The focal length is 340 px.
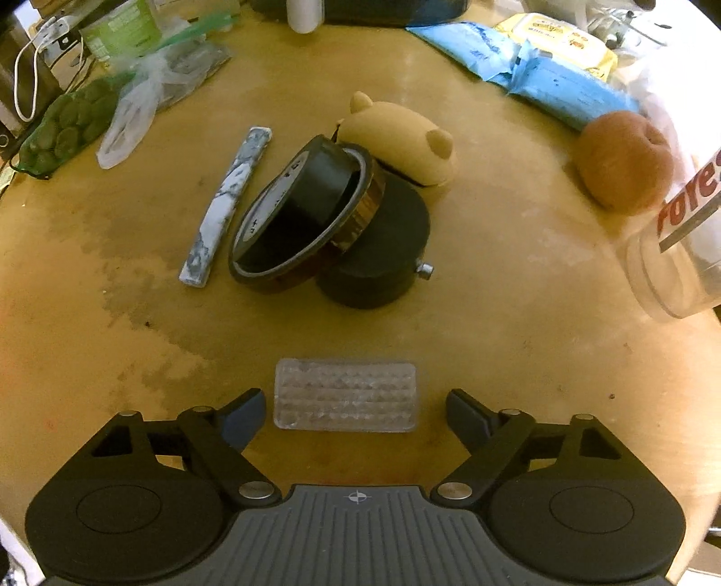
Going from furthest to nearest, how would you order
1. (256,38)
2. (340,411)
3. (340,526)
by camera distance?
(256,38) > (340,411) > (340,526)

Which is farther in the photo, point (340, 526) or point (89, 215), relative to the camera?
point (89, 215)

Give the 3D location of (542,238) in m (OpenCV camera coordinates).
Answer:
(0.115, -0.046, 0.185)

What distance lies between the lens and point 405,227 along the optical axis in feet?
0.457

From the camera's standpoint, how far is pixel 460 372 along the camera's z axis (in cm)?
16.4

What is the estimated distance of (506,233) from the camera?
186 mm

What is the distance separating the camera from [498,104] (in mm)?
221

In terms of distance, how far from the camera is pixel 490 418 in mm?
101

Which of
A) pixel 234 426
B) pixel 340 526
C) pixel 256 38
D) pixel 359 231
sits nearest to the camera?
pixel 340 526

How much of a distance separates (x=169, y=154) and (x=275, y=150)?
3.60 inches

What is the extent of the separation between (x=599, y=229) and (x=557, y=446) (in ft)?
0.607

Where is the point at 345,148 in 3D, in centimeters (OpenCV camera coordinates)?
(-0.6, -7.7, 14.6)

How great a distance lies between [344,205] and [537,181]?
0.507ft

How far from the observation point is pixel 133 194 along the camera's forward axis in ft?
0.664

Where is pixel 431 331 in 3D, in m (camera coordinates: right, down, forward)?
(0.037, 0.010, 0.170)

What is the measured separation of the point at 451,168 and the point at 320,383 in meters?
0.125

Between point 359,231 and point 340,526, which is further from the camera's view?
point 359,231

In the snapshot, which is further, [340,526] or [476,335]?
[476,335]

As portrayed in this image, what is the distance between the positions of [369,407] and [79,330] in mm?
201

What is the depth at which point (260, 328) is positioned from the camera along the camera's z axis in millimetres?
172

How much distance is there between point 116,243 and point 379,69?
25.0 cm

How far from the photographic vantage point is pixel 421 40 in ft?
0.827

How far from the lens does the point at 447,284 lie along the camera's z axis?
0.177 meters
